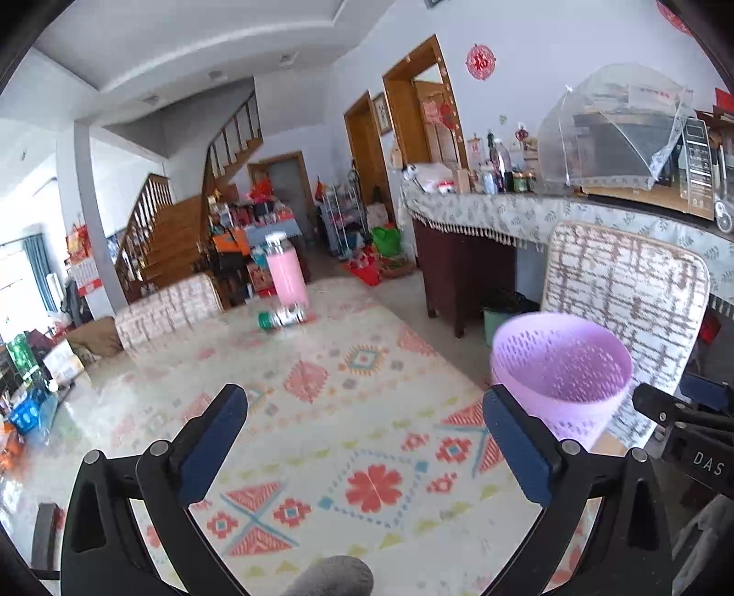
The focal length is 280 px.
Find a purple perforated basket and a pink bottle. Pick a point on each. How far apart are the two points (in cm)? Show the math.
Purple perforated basket: at (567, 369), depth ≈ 38.0 cm
Pink bottle: at (284, 263), depth ≈ 58.8 cm
Difference in the image plane ≈ 55.4 cm
Depth difference = 58.8 - 38.0 = 20.8 cm
Distance = √(difference in the image plane² + depth difference²) = √(55.4² + 20.8²) = 59.2 cm
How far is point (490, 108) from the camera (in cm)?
134.8
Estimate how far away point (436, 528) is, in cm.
17.1
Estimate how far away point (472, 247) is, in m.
1.51
